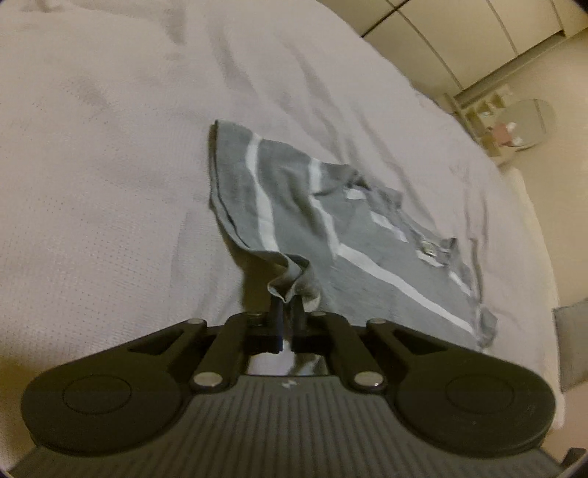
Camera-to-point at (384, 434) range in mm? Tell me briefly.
It's 45 mm away.
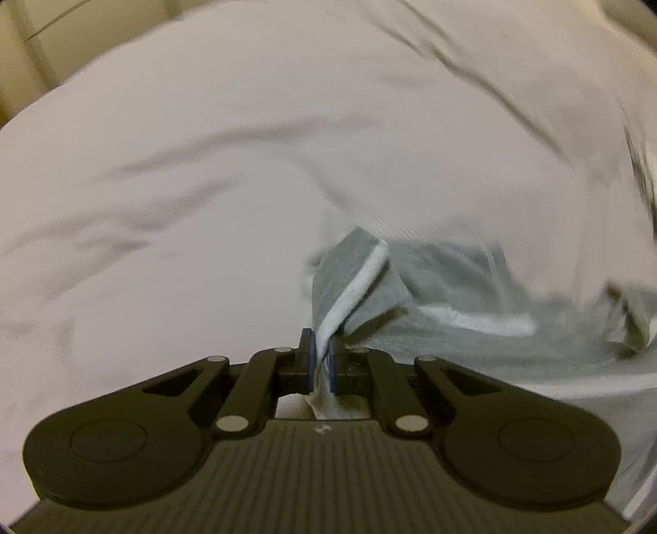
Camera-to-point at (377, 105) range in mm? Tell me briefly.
It's 269 mm away.
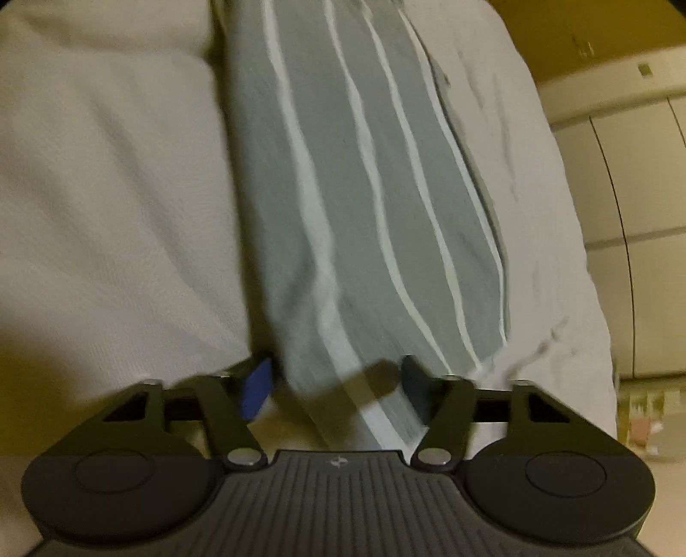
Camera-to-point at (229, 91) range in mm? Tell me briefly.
It's 99 mm away.
